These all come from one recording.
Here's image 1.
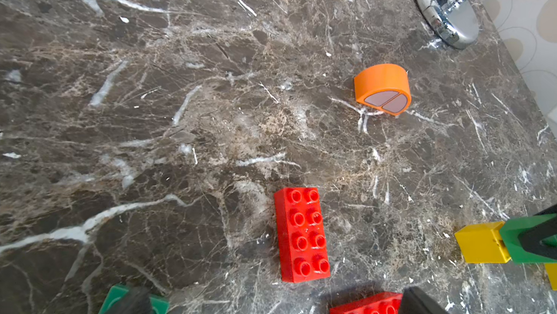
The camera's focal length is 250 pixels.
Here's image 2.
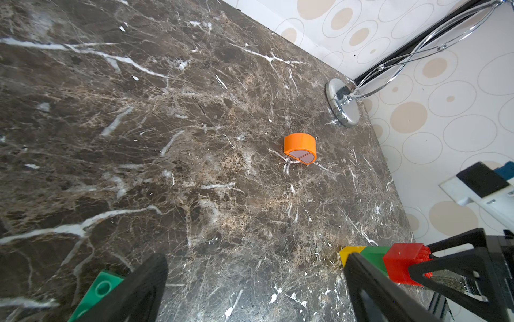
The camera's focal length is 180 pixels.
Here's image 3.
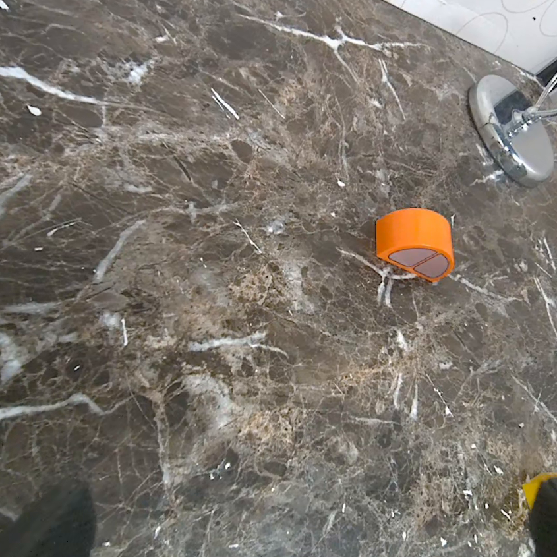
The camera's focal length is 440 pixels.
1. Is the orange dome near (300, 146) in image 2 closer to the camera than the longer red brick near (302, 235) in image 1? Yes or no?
No
